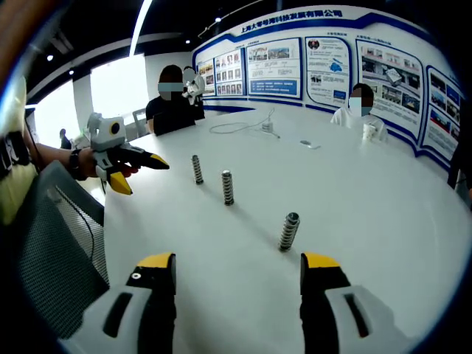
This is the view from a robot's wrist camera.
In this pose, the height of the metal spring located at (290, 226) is 58 mm.
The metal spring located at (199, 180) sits 299 mm from the camera.
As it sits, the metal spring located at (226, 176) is 56 mm tall.
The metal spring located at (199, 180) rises 54 mm from the table.
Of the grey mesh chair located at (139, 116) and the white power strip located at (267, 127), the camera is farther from the grey mesh chair.
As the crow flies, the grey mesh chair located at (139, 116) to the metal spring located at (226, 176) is 1493 mm.
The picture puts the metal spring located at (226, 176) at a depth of 219 mm.
